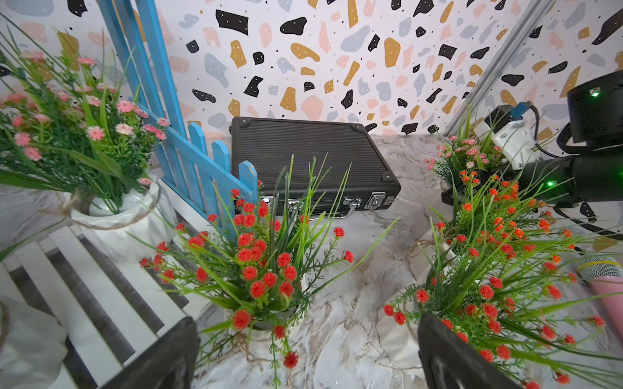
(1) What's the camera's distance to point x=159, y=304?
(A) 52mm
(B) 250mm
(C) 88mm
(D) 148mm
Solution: (B)
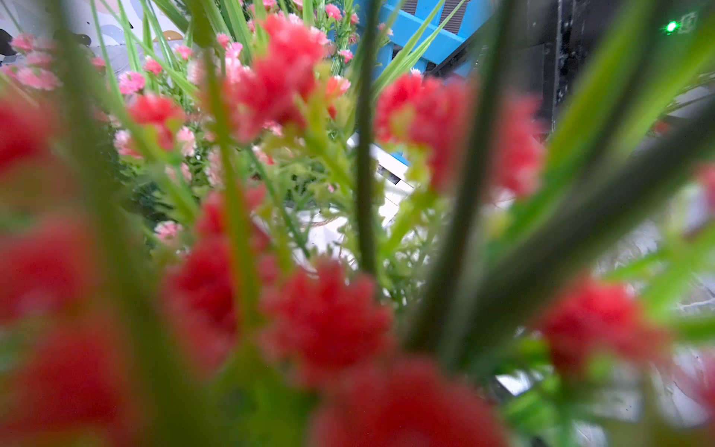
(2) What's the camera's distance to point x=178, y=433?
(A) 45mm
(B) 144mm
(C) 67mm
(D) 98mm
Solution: (A)
